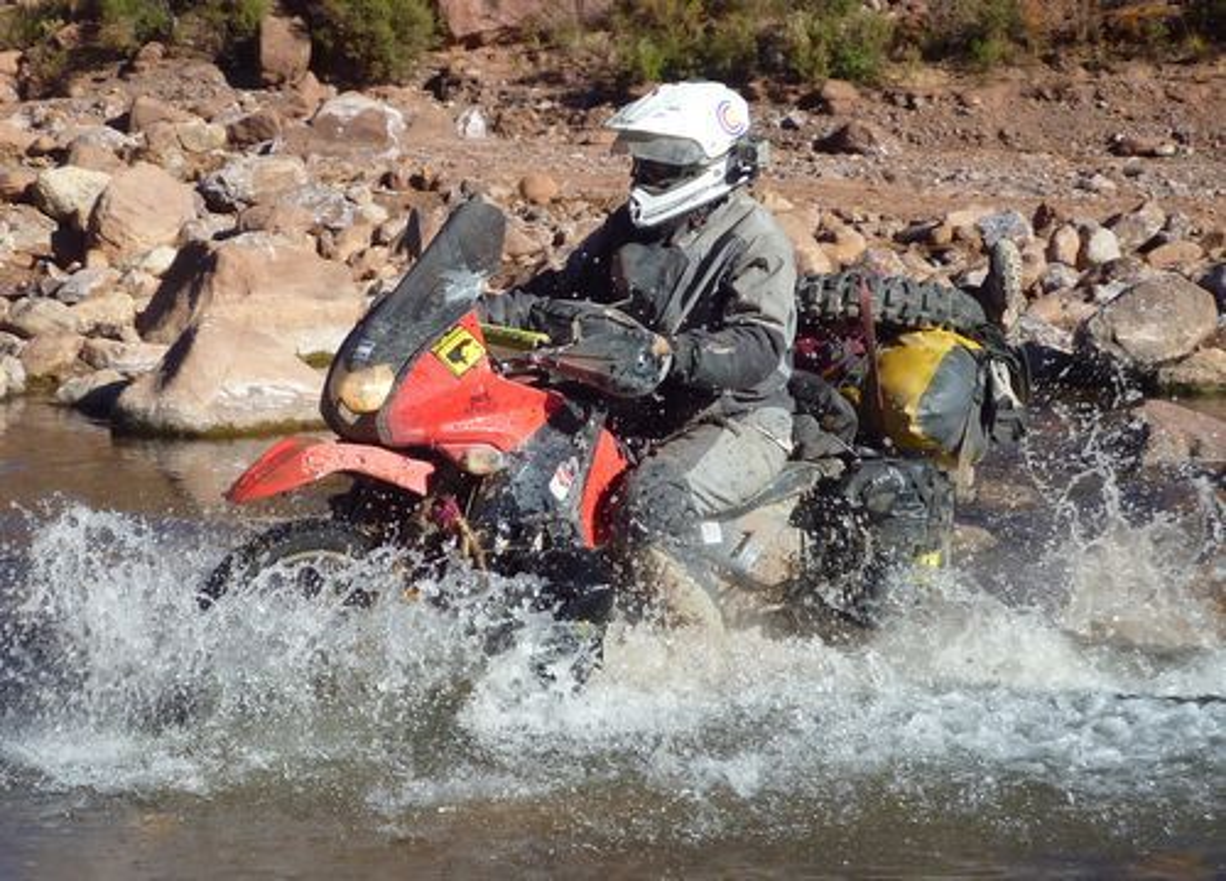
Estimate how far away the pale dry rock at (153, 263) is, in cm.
1729.7
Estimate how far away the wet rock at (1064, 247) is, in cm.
1729.7
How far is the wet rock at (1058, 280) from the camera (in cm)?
1653.1
